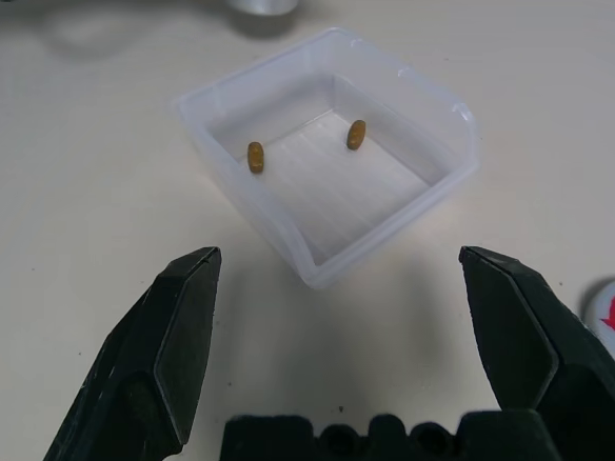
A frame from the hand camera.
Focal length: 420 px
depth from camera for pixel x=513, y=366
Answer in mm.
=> About 90 mm.
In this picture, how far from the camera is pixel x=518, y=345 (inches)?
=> About 3.5 in from the camera.
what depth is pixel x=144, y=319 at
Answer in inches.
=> Close to 3.1 in.
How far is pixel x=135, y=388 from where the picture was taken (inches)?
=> It's roughly 2.6 in from the lens.
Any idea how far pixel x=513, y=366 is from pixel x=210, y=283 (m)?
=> Best guess: 0.074 m.
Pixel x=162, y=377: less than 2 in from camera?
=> no
